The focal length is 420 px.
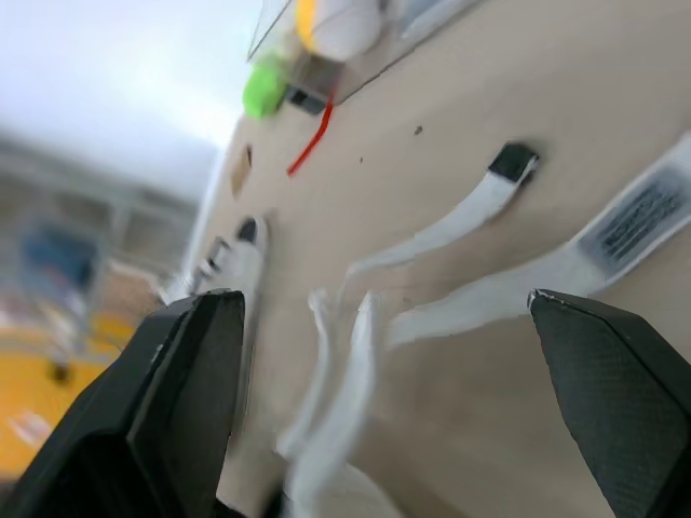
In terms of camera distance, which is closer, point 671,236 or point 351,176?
point 671,236

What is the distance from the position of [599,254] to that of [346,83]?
336 millimetres

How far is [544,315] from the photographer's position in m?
0.097

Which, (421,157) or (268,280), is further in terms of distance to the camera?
(268,280)

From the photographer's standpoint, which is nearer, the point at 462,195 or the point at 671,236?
the point at 671,236

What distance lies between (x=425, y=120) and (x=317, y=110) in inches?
8.46

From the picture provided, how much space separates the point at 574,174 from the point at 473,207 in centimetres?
4.9

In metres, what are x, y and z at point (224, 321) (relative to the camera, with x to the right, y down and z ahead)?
(-0.025, 0.012, 0.085)

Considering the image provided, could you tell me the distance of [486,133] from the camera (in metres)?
0.214

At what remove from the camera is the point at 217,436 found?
0.077 m

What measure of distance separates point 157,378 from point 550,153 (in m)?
0.173

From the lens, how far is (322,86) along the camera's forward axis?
17.16 inches

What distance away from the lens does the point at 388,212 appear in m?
0.274

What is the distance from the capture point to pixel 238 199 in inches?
26.39

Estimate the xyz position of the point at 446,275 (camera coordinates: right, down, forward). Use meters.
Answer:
(0.048, 0.008, 0.203)

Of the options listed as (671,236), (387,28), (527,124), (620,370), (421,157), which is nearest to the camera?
(620,370)

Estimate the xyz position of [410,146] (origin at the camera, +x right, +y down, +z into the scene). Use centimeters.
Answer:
(4.3, -7.5, 27.9)

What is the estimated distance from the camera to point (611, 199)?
0.146 m

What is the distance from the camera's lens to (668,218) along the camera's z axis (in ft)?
0.422

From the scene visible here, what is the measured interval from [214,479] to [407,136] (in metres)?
0.255

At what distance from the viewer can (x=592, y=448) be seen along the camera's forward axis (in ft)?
0.256

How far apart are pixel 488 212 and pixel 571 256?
50 millimetres

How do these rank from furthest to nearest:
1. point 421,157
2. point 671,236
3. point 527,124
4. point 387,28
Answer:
point 387,28 → point 421,157 → point 527,124 → point 671,236
